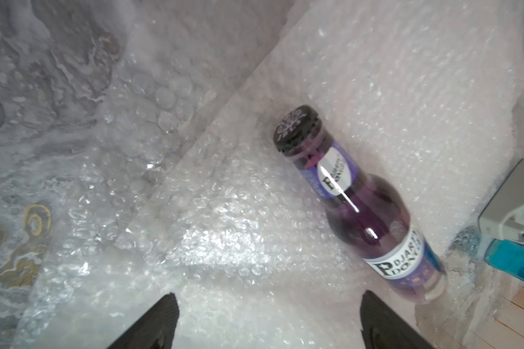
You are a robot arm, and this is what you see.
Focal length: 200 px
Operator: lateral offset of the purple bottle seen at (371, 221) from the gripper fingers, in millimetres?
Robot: Right 70 mm.
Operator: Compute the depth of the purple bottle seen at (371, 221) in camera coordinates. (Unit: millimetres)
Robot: 139 mm.
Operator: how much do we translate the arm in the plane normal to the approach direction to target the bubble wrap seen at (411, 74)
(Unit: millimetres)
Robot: Right 123 mm and up 89 mm.
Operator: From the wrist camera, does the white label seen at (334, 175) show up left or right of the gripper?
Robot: Right.
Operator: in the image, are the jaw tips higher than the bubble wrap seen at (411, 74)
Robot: No.
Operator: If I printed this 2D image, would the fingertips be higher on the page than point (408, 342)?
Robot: Yes.
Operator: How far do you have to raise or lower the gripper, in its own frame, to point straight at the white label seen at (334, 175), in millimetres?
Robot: Up 36 mm.
